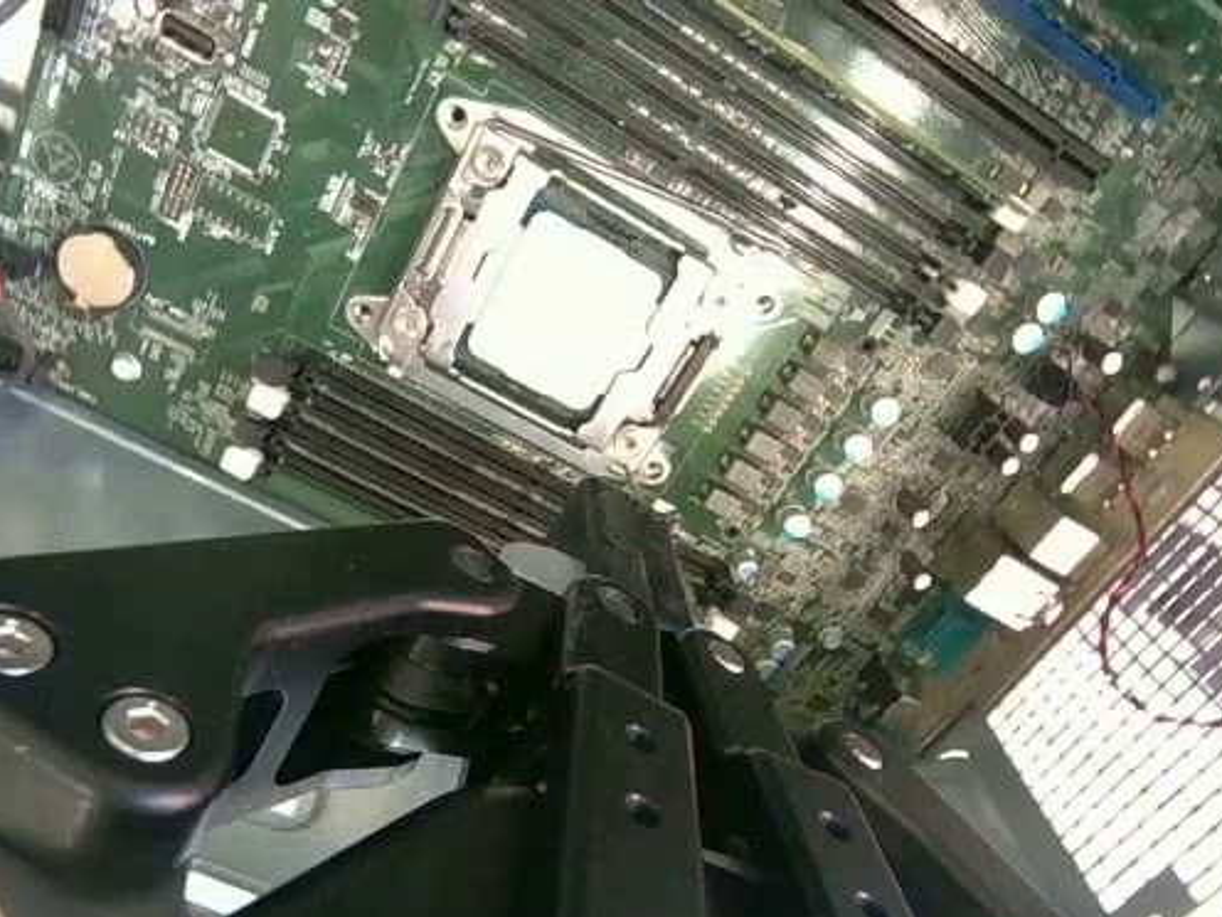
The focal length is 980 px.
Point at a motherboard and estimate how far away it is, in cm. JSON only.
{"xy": [819, 272], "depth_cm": 26.3}
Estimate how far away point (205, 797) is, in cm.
6.9
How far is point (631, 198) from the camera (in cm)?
25.2
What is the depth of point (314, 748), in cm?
10.7
